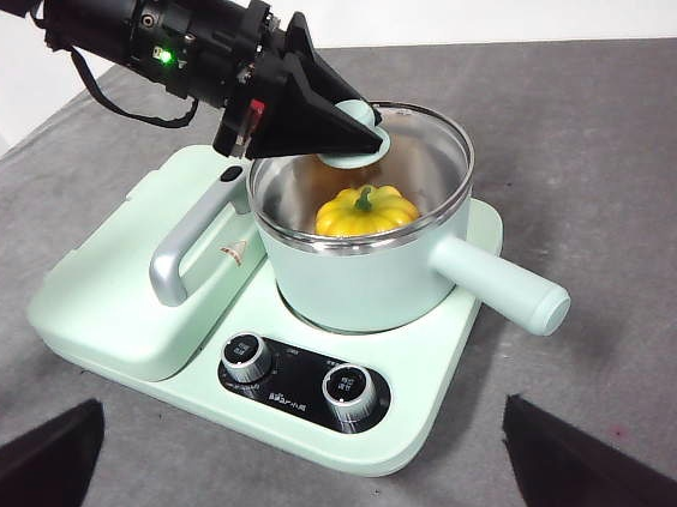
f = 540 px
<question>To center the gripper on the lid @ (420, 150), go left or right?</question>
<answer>right</answer>
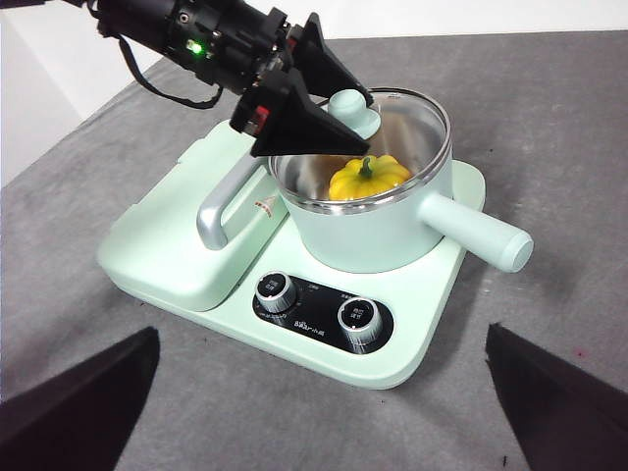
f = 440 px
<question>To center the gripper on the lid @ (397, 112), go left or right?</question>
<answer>right</answer>
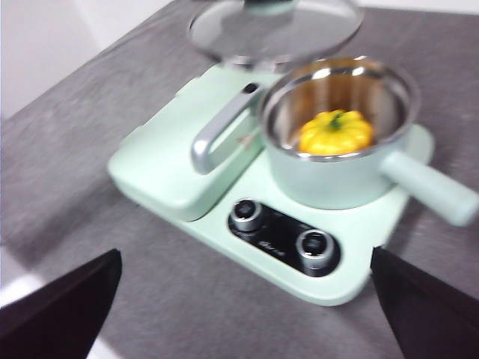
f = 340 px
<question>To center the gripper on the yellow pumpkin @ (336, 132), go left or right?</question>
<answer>right</answer>
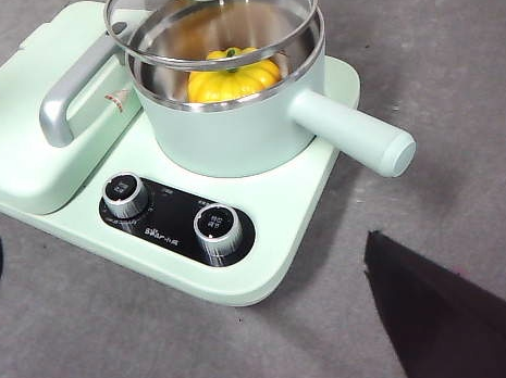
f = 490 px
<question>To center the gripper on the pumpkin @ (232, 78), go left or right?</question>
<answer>right</answer>
